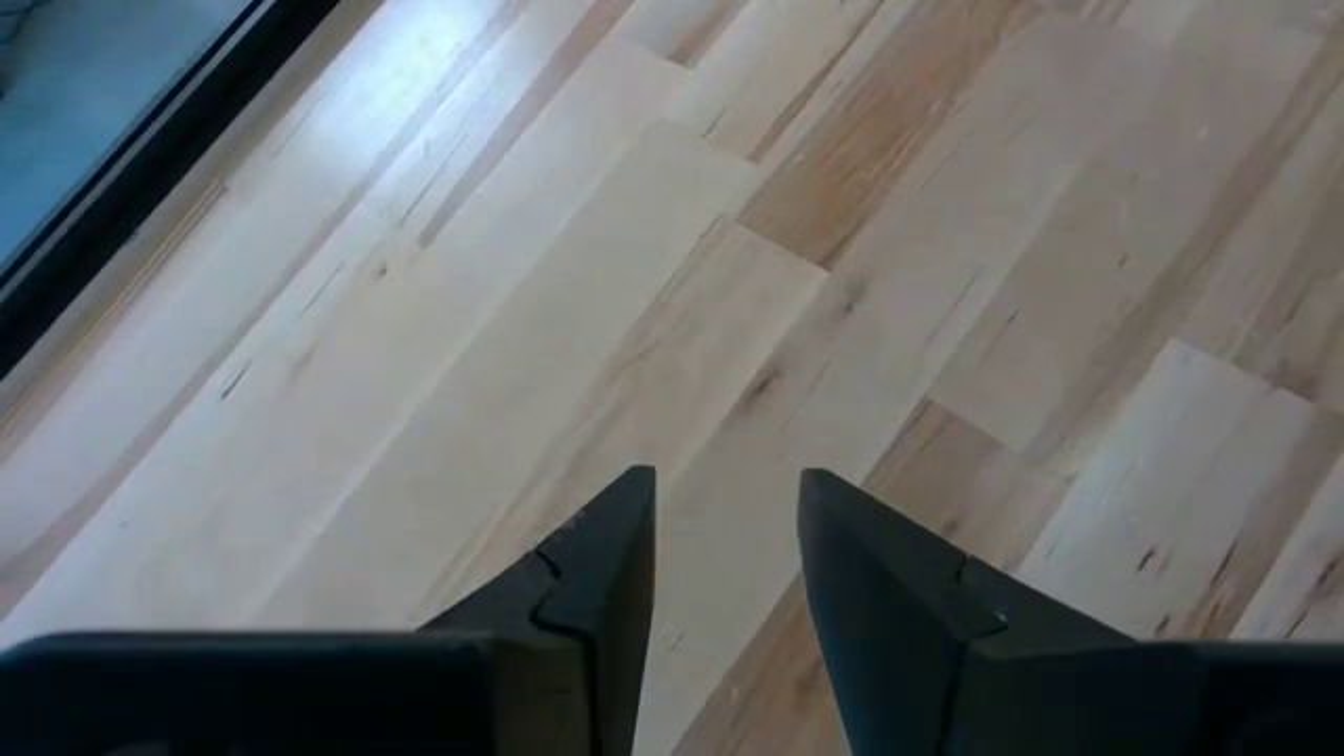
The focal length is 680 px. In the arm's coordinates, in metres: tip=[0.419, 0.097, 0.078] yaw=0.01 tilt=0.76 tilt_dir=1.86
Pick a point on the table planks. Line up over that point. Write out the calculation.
Table planks: pixel (883, 250)
Where the gripper would land: (795, 565)
Offset right in the picture ≈ 0.033 m
Offset up in the picture ≈ 0.094 m
Picture right, in the arm's axes = (cos(yaw), sin(yaw)) = (cos(0.01), sin(0.01)) = (1.000, 0.010)
Picture up, in the arm's axes = (-sin(yaw), cos(yaw)) = (-0.010, 1.000)
Move = offset right × picture right + offset up × picture up = 0.033 × (1.000, 0.010) + 0.094 × (-0.010, 1.000) = (0.032, 0.094) m
New position = tip + move = (0.419, 0.097) + (0.032, 0.094) = (0.451, 0.191) m
Length of the move = √(0.032² + 0.094²) = 0.099 m
Lined up before the move (within 0.02 m)? 0.099 ≥ 0.02, so no
